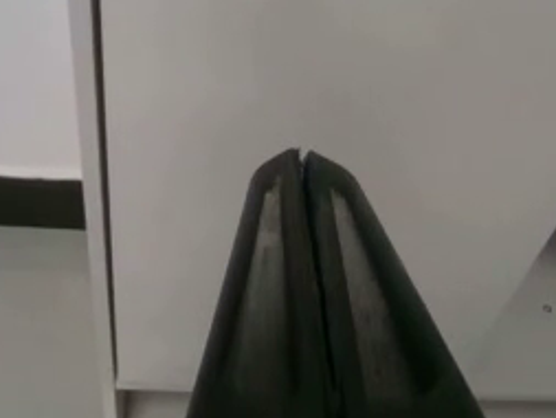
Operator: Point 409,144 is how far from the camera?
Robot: around 31.9 cm
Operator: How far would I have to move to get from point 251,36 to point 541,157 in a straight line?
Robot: around 14.7 cm
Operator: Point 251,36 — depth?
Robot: around 27.1 cm
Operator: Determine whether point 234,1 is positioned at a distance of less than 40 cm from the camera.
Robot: yep
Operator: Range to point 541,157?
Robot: around 33.0 cm
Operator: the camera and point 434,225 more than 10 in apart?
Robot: yep
